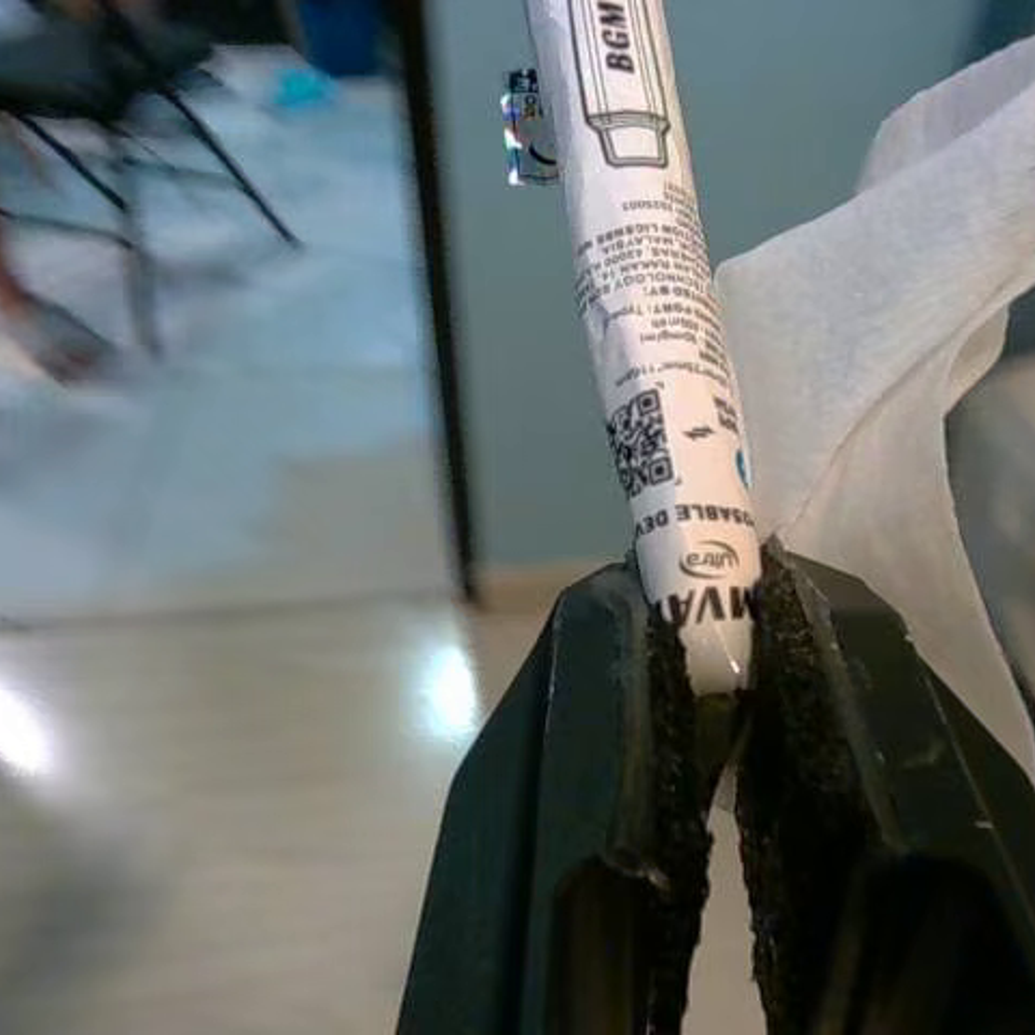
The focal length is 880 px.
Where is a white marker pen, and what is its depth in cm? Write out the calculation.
Location: (641, 300)
Edge pixels: (592, 353), (719, 329)
Apparent size = √((719 − 592)² + (353 − 329)²) = 129 px
Actual size ≈ 1.5 cm
Distance = focal length × actual size / apparent size = 880 × 1.5 / 129 = 10.2 cm
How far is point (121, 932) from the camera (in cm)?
78.4
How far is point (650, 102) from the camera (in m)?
0.112
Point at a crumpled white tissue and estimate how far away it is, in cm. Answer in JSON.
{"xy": [932, 367], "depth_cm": 11.5}
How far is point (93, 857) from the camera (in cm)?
82.1
